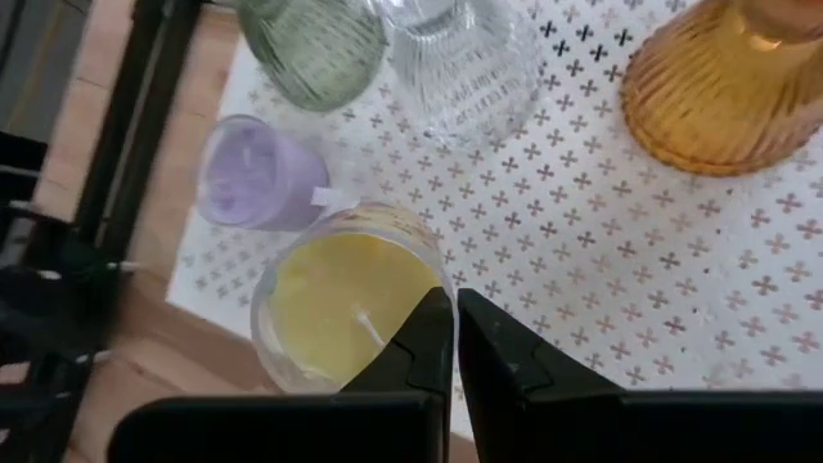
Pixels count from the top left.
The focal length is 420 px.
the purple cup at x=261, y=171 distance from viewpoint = 19cm.
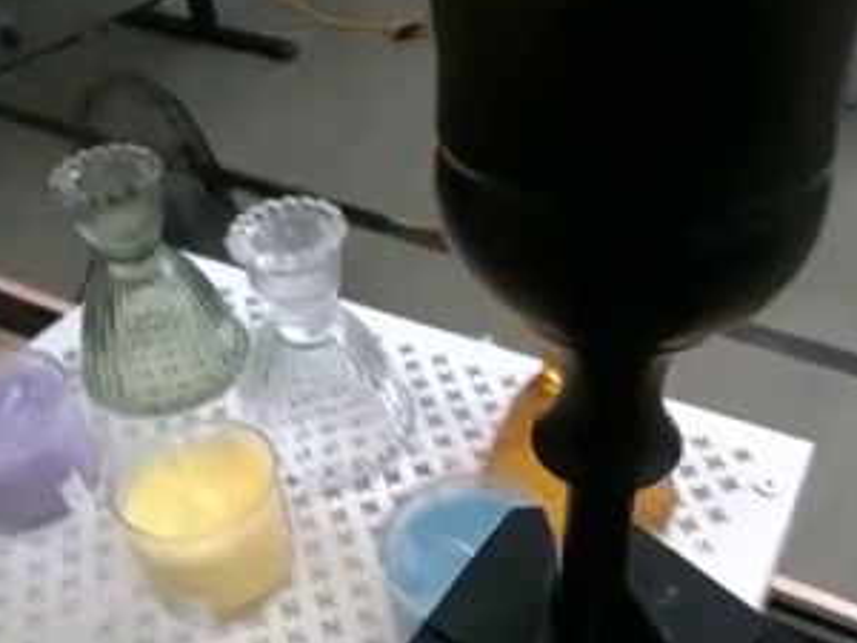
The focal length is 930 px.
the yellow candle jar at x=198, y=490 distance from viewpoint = 28cm.
